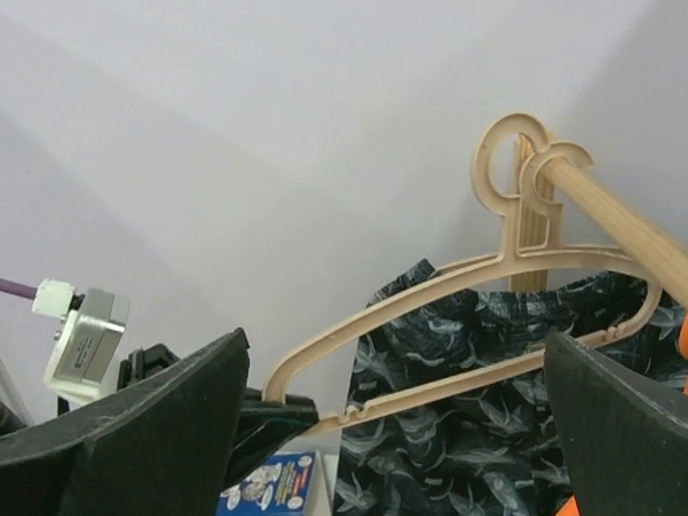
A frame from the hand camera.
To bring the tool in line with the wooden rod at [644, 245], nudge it right.
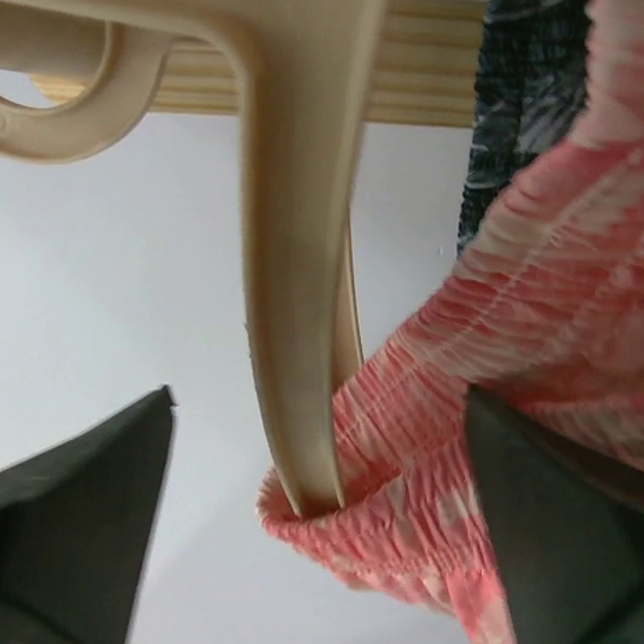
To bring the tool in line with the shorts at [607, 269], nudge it right.
